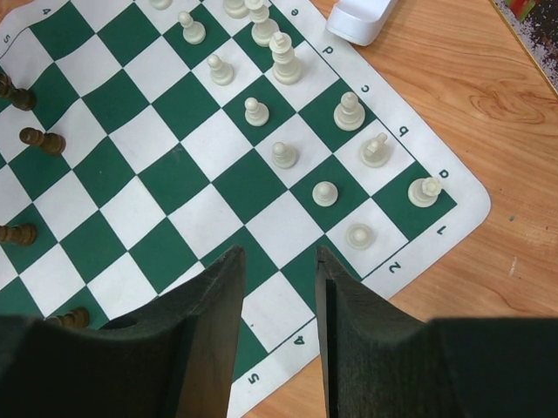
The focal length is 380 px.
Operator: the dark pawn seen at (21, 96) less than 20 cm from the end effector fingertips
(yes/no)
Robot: No
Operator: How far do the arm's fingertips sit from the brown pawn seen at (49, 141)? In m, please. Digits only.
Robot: 0.206
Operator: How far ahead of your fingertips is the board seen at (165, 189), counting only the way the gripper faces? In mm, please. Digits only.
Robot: 92
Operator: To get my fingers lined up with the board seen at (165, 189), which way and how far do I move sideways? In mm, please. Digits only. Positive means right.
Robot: -82
